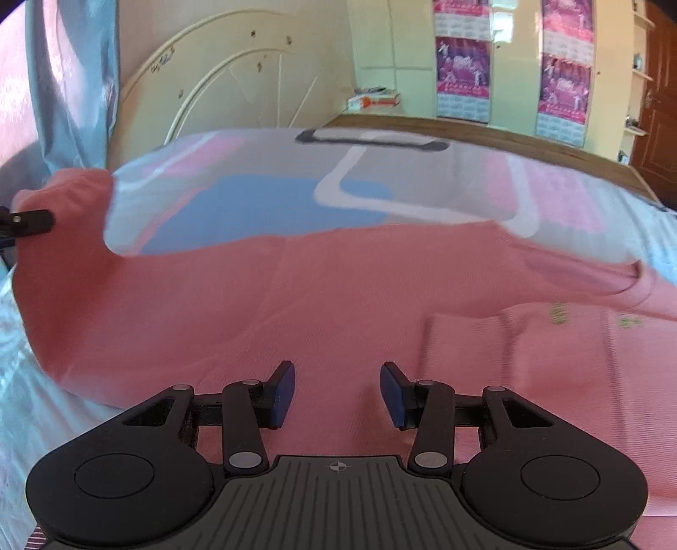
distance from camera to the spot at (529, 413) (cm): 7
the spot at (531, 325) distance from the spot at (177, 109) (cm): 108
which farther the spot at (472, 308) vs the spot at (177, 109): spot at (177, 109)
camera proximity the spot at (396, 342) vs the spot at (198, 182): spot at (396, 342)
the spot at (312, 336) depth (from camera) (cm): 21
the spot at (531, 325) camera depth (cm): 19
